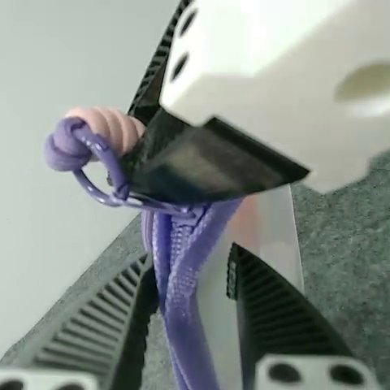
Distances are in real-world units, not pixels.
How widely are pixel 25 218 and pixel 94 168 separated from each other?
0.353 feet

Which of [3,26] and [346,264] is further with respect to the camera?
[3,26]

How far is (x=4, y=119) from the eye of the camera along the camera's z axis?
1.378ft

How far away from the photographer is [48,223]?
0.473m

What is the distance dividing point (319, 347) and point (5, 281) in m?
0.467

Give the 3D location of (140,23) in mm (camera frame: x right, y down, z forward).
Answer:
(-72, -228, 488)

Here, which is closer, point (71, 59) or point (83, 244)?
point (71, 59)

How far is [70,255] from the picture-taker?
49.8 cm

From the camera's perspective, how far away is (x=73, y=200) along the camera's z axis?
48.4 cm

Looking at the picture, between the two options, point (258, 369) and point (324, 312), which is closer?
point (258, 369)

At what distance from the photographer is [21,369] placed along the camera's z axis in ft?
0.237

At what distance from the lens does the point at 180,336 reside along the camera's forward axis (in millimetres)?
108

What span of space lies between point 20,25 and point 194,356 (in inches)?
16.97

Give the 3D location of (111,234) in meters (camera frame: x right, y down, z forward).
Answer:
(-0.120, 0.057, 0.525)

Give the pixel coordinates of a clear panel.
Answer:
[224,325]

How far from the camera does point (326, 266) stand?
330 millimetres

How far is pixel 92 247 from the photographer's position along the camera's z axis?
1.682ft

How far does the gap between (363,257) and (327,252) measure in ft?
0.101
